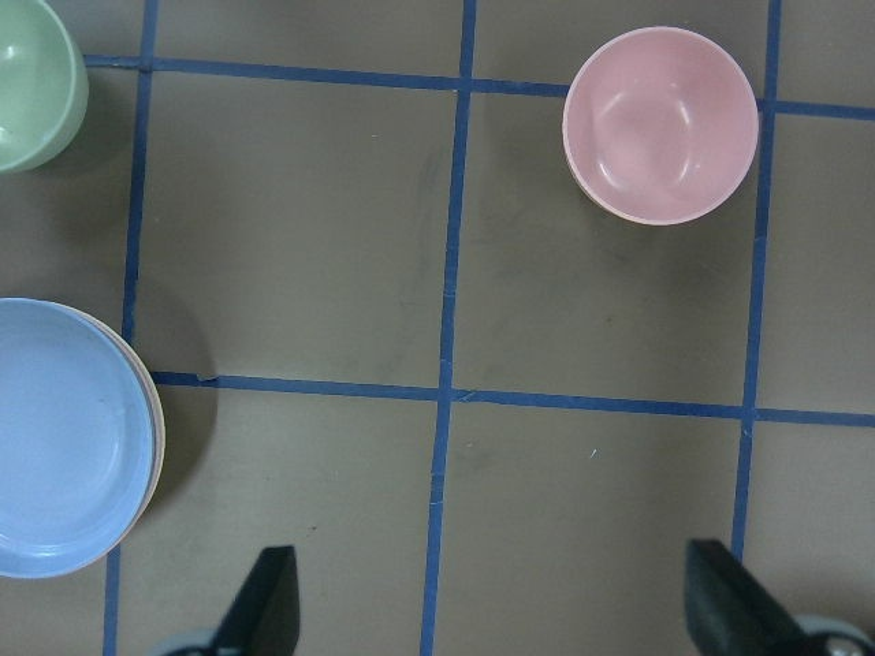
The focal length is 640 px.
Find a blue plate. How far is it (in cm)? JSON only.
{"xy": [77, 422], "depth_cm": 47.6}
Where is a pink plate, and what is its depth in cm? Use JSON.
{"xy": [661, 123], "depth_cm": 47.8}
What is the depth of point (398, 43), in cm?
48.1
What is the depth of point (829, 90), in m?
0.487
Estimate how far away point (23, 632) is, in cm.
48.5
